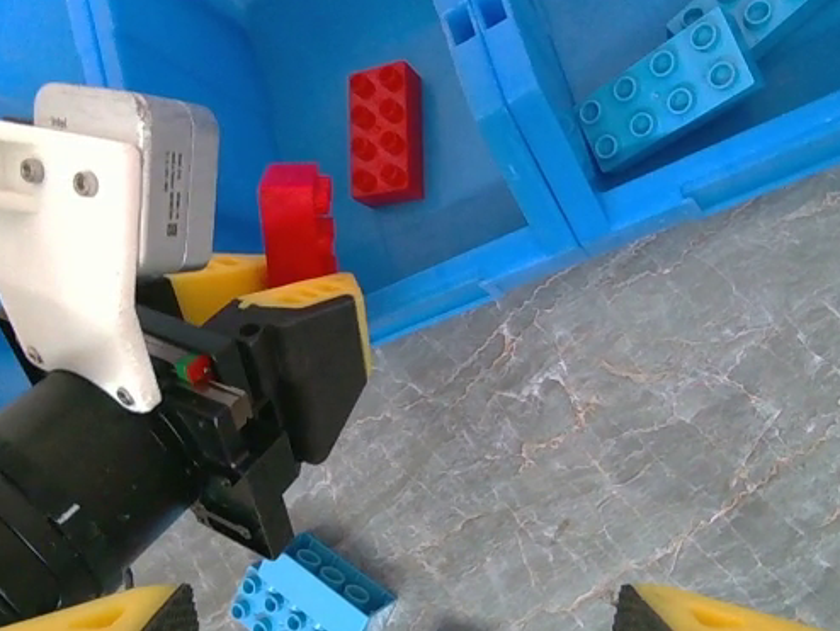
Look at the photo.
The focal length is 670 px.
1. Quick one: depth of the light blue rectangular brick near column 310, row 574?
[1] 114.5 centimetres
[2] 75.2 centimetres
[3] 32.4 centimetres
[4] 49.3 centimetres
3
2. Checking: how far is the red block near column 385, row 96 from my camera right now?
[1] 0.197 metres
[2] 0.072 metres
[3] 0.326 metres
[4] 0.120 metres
3
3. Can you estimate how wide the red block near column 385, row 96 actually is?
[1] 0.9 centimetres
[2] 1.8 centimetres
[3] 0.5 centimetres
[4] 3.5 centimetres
4
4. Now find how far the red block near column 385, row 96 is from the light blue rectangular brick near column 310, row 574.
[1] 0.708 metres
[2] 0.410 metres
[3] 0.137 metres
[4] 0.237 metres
4
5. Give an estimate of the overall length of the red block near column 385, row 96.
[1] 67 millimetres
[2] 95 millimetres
1
